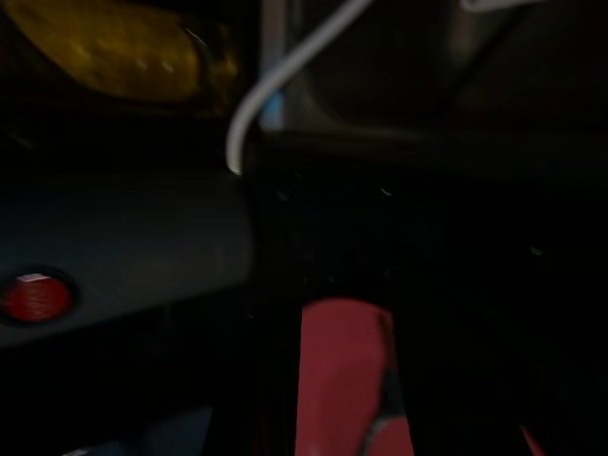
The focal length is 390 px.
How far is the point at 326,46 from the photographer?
30.5 centimetres

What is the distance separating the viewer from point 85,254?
254 mm

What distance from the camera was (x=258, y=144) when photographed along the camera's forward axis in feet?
1.031

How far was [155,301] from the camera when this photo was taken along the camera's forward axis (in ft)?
1.020

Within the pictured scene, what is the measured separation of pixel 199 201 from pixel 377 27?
203 millimetres

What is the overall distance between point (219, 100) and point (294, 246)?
6.45 inches

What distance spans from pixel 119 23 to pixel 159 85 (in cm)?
5.2

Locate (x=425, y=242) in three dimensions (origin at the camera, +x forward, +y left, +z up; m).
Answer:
(0.182, -0.056, -0.007)

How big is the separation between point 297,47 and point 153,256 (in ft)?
0.642

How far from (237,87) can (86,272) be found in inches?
7.77

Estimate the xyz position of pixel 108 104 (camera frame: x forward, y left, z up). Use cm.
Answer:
(31.6, 16.3, 10.1)

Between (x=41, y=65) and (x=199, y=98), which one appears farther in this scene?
(x=199, y=98)

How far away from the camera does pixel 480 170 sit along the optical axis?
0.539 feet

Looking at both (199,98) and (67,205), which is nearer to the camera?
(67,205)

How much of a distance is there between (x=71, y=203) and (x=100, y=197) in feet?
0.059

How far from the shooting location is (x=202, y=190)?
0.306 m

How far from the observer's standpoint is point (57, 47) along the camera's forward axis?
0.909 ft

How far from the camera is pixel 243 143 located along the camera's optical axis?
334 mm

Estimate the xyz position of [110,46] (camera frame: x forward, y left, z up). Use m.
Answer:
(0.293, 0.150, 0.139)

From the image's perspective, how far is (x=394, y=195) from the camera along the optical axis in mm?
198
